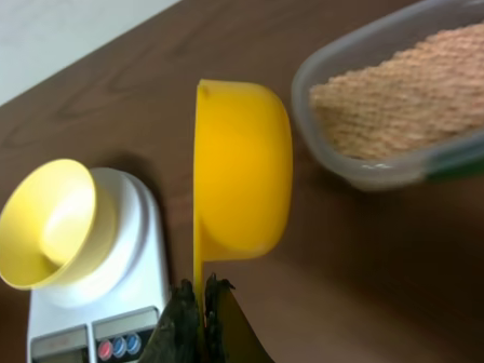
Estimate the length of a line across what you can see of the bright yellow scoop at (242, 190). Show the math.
Physical size ~ 2.9 cm
Edges: (193, 190), (290, 190)
Apparent size = 290 - 193 = 97 px
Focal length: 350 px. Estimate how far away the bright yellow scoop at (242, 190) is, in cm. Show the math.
Depth = focal length * physical size / apparent size = 350 * 2.9 / 97 = 10.5 cm
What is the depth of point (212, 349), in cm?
6.9
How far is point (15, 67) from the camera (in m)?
0.557
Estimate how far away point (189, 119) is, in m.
0.399
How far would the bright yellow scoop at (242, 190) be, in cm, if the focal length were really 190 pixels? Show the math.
Depth = focal length * physical size / apparent size = 190 * 2.9 / 97 = 5.7 cm
